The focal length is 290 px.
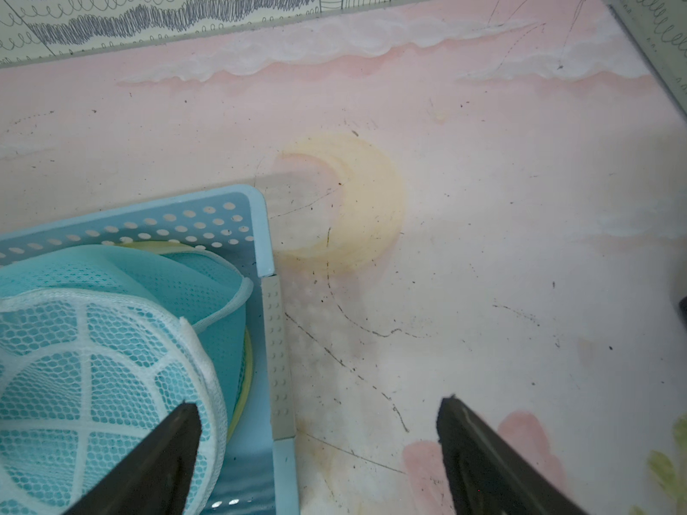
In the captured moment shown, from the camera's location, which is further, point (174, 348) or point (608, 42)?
point (608, 42)

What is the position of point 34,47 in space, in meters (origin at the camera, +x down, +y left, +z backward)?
(-0.293, 0.464, -0.382)

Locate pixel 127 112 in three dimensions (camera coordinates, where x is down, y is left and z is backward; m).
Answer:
(-0.168, 0.270, -0.331)

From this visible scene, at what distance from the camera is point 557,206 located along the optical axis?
27.8 centimetres

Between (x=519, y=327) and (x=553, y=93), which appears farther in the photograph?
(x=553, y=93)

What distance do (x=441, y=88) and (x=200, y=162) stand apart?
0.278 m

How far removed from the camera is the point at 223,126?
31.9cm

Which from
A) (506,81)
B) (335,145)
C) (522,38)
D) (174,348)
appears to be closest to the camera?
(174,348)

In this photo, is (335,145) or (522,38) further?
(522,38)

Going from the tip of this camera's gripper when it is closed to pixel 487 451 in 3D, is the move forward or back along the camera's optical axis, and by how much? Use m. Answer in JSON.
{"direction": "back", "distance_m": 0.018}

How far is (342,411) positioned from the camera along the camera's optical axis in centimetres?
22.1

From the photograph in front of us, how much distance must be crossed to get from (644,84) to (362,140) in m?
0.293

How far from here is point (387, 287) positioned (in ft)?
0.831

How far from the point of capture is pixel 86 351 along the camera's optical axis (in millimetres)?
148

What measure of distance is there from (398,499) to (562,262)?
216mm

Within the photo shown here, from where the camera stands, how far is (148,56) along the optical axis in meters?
0.365

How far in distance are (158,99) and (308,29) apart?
21.1 cm

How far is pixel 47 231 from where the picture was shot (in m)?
0.188

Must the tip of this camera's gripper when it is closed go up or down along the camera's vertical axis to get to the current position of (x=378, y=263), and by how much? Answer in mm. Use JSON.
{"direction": "up", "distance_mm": 44}

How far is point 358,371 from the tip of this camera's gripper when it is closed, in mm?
140

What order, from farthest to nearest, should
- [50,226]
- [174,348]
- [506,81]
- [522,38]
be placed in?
[522,38], [506,81], [50,226], [174,348]

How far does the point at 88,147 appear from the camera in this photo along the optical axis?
0.314 metres

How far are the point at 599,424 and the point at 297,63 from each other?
1.401 feet

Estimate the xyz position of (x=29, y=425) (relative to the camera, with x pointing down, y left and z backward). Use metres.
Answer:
(0.090, 0.180, -0.150)

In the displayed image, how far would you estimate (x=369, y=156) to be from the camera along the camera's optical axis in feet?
0.986

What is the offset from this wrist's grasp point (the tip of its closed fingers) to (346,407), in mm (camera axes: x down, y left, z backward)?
(57, -10, -126)

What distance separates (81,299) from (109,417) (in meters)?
0.072
